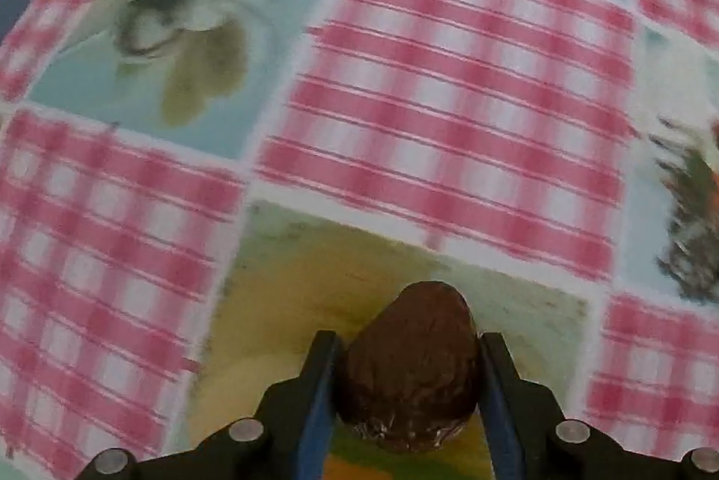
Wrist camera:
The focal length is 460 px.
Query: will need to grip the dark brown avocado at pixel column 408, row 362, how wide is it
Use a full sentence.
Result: A grasp on the dark brown avocado at pixel column 408, row 362 requires a jaw opening of about 3.8cm.
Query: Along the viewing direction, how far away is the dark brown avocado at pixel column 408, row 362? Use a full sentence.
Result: Measured from the camera, the dark brown avocado at pixel column 408, row 362 is 9.7cm away.
